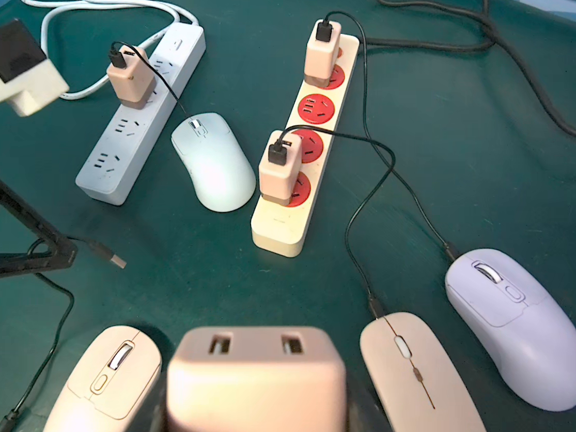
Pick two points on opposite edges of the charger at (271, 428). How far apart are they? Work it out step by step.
True span ~ 3.9 cm
Edge pixels: (168, 428), (345, 428)
Span in the image = 345 - 168 = 177 px
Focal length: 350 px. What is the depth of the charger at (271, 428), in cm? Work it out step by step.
Depth = focal length * true span / span in the image = 350 * 3.9 / 177 = 7.7 cm
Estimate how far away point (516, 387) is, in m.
0.249
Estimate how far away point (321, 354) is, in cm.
8.2
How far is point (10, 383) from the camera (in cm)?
28.5
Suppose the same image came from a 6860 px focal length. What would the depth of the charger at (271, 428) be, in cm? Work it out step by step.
Depth = focal length * true span / span in the image = 6860 * 3.9 / 177 = 151.2 cm
